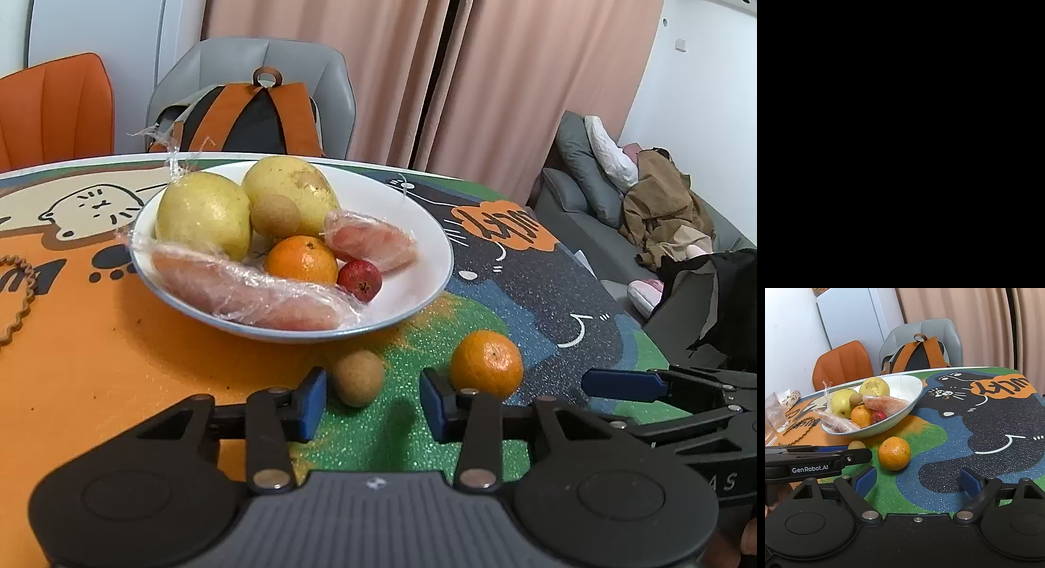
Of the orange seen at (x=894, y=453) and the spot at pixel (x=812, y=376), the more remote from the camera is the spot at pixel (x=812, y=376).
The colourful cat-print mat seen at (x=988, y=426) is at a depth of 20.8 centimeters.
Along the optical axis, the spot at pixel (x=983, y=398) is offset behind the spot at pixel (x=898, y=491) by 9.8 centimeters.
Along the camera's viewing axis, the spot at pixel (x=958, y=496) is 14.4 centimeters out.
